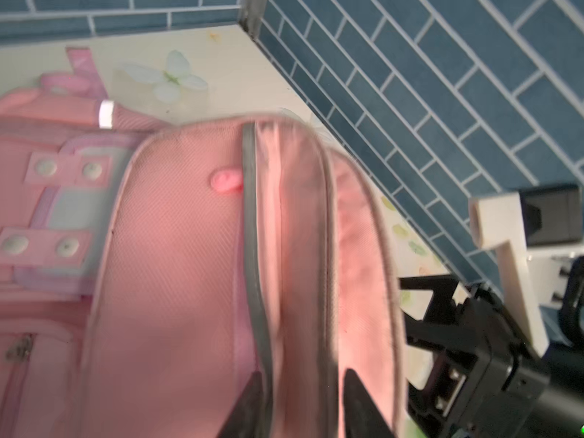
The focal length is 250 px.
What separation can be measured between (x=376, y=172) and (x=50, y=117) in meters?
0.51

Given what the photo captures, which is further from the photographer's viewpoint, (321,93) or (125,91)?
(321,93)

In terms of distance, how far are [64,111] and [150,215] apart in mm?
182

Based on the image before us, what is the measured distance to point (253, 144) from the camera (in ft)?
0.48

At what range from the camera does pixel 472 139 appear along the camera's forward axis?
39.8 cm

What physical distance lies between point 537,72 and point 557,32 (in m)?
0.04

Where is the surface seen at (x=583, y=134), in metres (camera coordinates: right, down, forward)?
(0.388, -0.105, 0.315)

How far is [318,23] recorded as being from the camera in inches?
19.05

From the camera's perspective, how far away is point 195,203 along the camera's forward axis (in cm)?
15.5

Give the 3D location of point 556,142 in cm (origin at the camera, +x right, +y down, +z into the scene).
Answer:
(37.3, -10.1, 33.4)

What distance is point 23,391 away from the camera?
149mm

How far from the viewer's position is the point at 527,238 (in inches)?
5.28

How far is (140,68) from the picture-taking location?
38.3cm

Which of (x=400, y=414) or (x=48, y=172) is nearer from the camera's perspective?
(x=400, y=414)

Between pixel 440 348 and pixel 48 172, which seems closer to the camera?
pixel 440 348

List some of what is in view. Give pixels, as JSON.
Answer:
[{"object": "backpack", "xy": [172, 265]}]

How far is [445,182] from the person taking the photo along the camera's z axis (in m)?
0.46

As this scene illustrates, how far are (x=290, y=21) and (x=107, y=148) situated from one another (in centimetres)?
45.4
